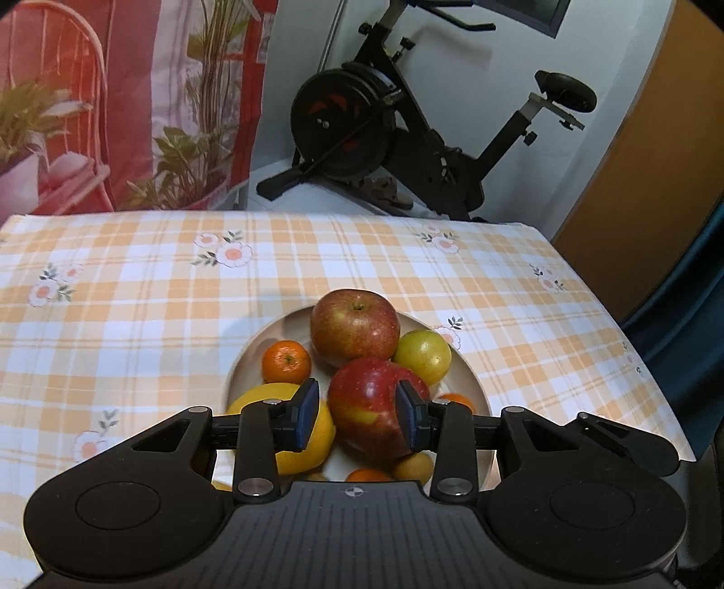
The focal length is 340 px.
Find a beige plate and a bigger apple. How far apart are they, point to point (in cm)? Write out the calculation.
Beige plate: pixel (245, 377), depth ≈ 21.9 cm
Bigger apple: pixel (360, 395), depth ≈ 18.7 cm
Gap in the image plane ≈ 7.8 cm
Depth gap = 21.9 - 18.7 = 3.2 cm
Straight-line distance = sqrt(gap in the image plane^2 + depth gap^2) = sqrt(7.8^2 + 3.2^2) = 8.4 cm
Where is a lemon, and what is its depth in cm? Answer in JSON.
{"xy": [290, 463], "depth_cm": 17.6}
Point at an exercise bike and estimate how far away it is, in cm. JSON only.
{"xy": [345, 132], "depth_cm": 117.3}
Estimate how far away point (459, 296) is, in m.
0.37
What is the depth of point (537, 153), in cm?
110.3
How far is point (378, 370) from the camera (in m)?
0.20
